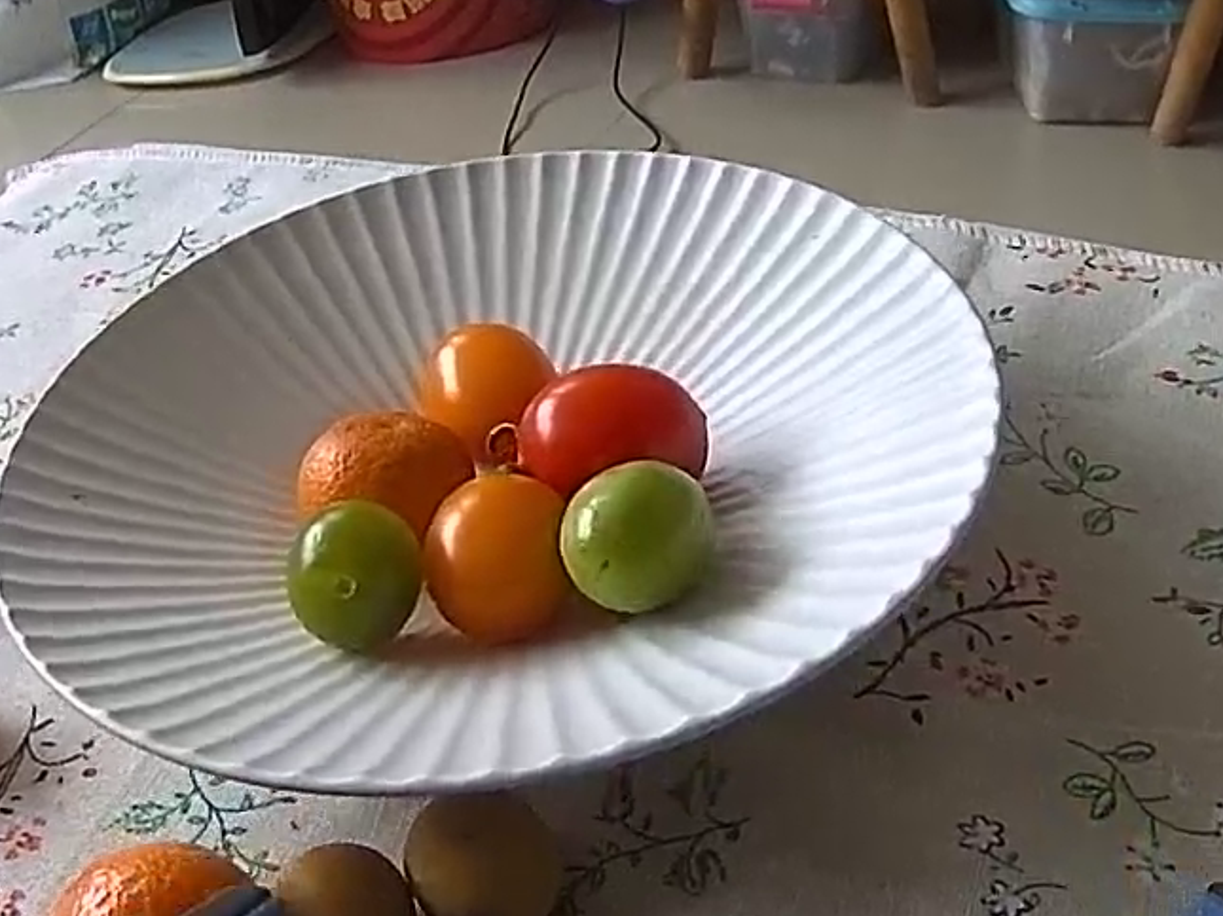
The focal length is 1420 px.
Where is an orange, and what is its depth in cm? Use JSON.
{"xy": [124, 894], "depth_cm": 19.6}
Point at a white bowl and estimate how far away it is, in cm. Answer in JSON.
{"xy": [829, 355], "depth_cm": 30.6}
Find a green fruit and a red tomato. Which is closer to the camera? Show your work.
Green fruit: at (639, 526), depth ≈ 25.2 cm
Red tomato: at (598, 416), depth ≈ 27.9 cm
Depths: 25.2 < 27.9
Answer: green fruit
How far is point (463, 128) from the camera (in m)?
1.229
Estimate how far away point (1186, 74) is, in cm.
111.1
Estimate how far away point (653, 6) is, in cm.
138.1
